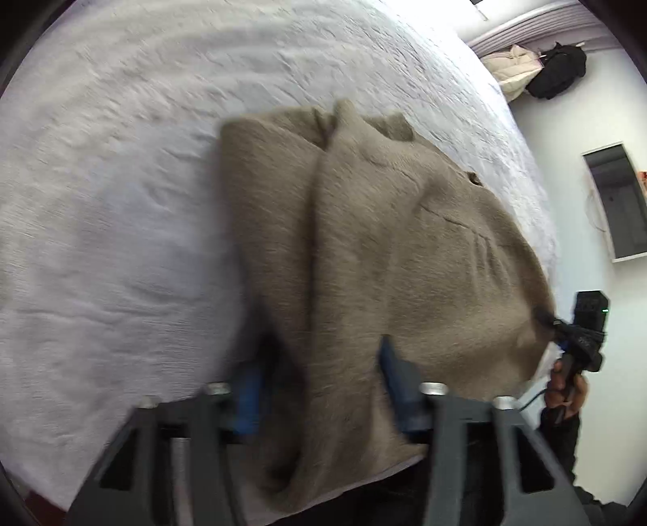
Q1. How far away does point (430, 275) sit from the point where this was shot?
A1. ~13.5cm.

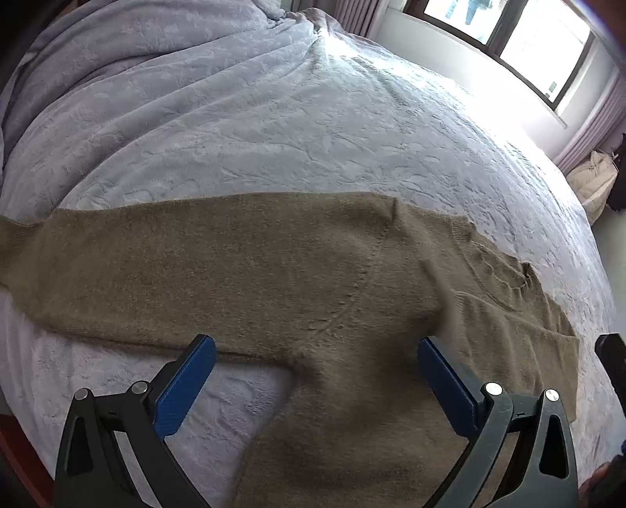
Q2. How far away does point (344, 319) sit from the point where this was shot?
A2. ~16.5cm.

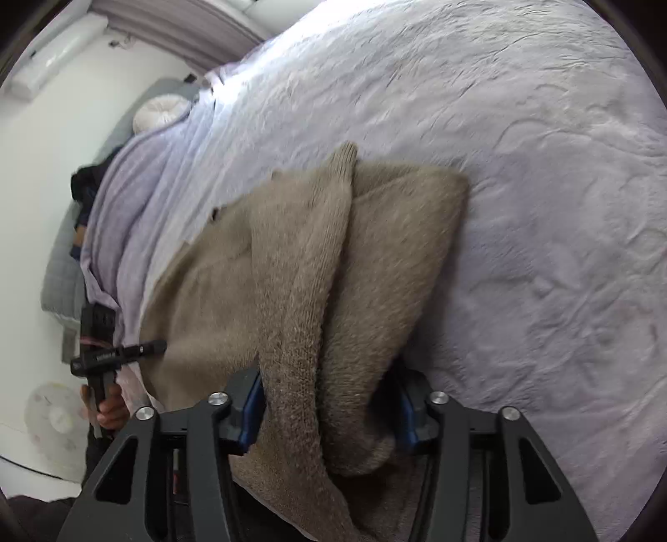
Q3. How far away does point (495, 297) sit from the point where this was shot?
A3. ~9.0cm.

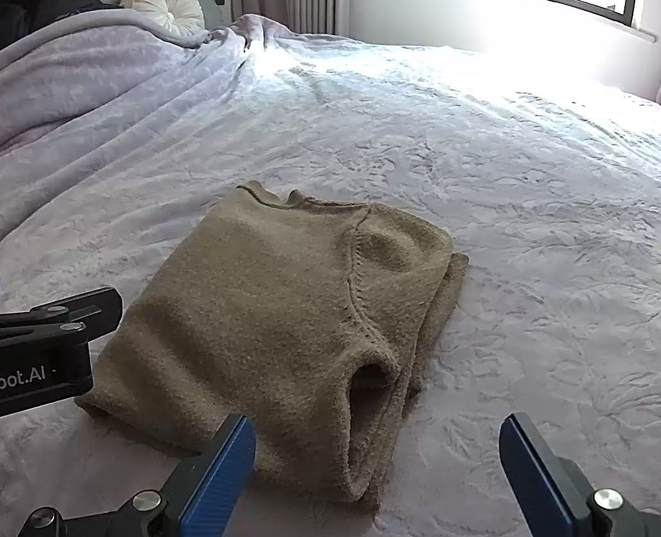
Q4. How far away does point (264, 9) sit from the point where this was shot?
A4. ~189.4cm.

